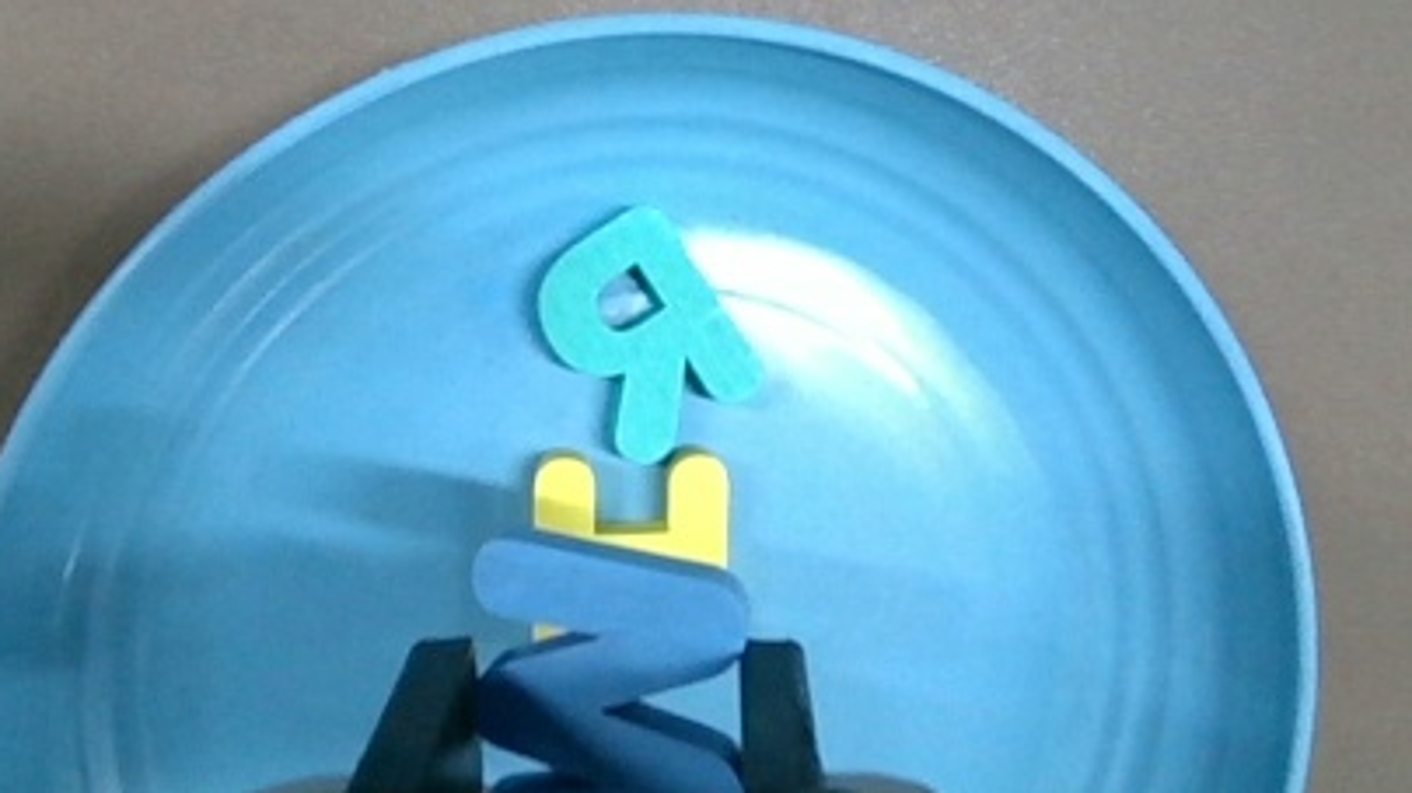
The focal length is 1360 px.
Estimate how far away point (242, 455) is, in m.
0.195
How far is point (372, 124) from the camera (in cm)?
18.2
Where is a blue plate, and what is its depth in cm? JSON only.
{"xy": [1018, 518], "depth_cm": 21.6}
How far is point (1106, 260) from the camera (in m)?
0.203
